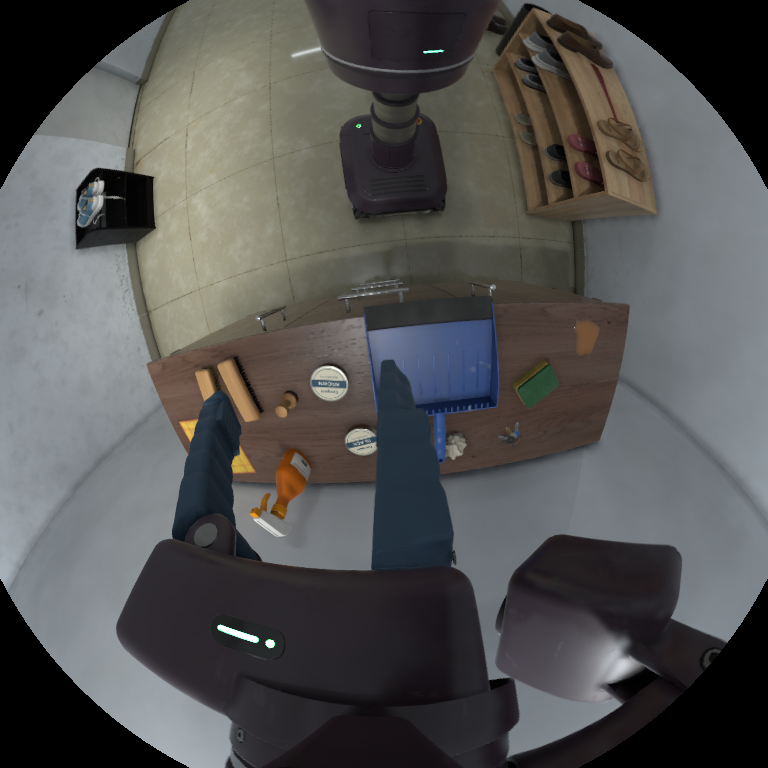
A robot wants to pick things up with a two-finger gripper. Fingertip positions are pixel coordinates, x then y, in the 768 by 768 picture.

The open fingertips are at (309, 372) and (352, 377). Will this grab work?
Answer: Yes

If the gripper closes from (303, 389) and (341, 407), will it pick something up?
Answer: No

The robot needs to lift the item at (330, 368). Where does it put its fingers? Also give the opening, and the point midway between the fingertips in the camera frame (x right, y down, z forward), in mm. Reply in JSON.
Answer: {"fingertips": [[311, 370], [351, 389]], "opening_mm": 90, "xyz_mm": [-107, -8, 517]}

